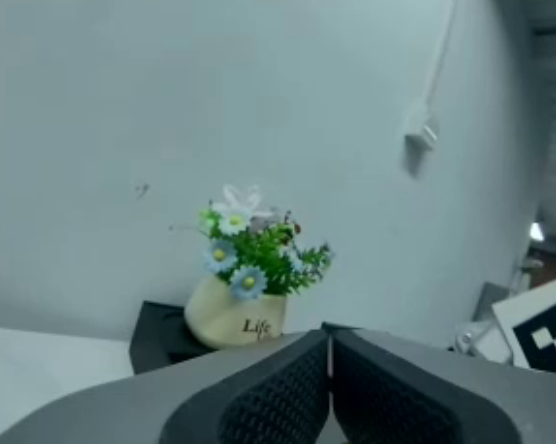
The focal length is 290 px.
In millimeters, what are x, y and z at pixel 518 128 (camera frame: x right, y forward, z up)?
(1217, 1146, 458)

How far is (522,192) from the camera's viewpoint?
137.4 centimetres

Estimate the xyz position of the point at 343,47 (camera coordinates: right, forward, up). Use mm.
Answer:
(118, 484, 330)

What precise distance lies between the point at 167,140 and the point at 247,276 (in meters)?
0.218

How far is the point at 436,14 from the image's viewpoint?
0.608 meters

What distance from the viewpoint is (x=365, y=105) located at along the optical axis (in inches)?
21.52

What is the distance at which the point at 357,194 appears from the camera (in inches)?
23.29

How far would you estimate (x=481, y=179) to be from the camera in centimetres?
95.4

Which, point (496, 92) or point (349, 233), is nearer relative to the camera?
point (349, 233)

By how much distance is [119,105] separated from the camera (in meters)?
0.333

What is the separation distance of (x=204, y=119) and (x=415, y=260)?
0.685 m

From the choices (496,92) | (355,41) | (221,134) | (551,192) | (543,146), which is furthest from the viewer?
(551,192)

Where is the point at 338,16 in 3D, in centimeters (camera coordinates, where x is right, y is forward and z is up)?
(10.3, 45.8, 38.2)

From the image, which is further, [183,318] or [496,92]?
[496,92]

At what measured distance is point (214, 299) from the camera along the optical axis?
12.82 inches

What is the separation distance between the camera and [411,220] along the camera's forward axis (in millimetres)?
727

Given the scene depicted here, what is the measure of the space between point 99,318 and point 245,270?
252 mm

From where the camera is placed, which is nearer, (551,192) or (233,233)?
(233,233)

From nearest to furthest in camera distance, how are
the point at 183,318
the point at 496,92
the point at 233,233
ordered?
the point at 233,233 < the point at 183,318 < the point at 496,92

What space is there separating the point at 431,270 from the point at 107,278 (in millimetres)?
864

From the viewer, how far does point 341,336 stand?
0.100 metres

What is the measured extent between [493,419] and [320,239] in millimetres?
515

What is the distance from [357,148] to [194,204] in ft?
1.109
